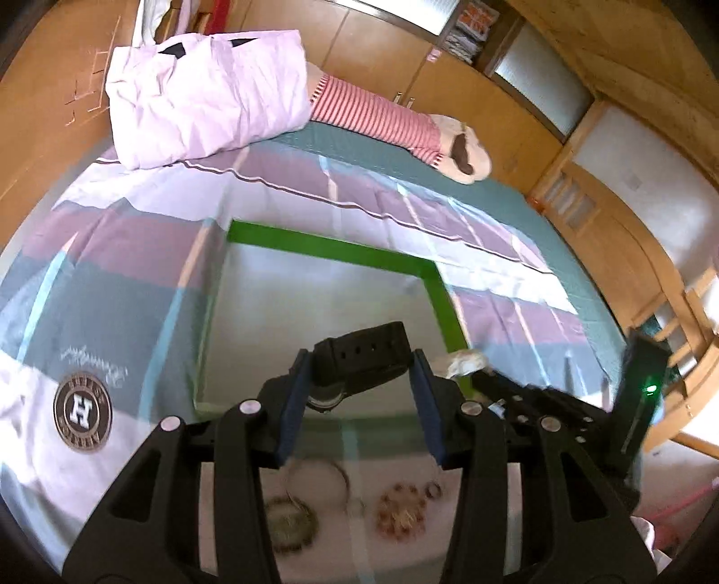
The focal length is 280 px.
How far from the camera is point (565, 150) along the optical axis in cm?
121.9

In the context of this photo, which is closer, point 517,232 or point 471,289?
point 471,289

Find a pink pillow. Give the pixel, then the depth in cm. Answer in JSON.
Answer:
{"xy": [207, 94], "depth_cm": 37.9}

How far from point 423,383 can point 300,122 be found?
763 millimetres

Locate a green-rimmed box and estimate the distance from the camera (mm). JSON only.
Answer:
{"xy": [333, 247], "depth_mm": 336}

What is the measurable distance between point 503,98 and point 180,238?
1.503m

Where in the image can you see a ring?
(434, 489)

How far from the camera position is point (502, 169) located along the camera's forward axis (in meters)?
1.352

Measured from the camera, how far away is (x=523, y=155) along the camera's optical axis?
50.81 inches

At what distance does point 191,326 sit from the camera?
0.840 feet

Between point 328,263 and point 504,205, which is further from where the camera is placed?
point 504,205

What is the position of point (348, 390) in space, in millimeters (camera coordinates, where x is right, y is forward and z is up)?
(-5, 116, -46)

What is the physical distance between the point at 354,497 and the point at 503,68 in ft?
5.572

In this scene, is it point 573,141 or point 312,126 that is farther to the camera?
point 573,141

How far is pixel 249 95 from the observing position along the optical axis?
1.515 feet

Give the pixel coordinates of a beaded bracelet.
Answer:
(401, 515)

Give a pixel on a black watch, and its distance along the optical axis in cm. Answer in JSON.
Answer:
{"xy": [360, 354], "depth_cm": 10.9}

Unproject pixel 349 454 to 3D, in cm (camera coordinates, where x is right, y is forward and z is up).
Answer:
(-1.0, 24.2, -16.9)

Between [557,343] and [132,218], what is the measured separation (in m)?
0.883

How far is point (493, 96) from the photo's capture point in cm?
101.8

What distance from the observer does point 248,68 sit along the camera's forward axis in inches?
17.91

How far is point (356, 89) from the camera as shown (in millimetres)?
821
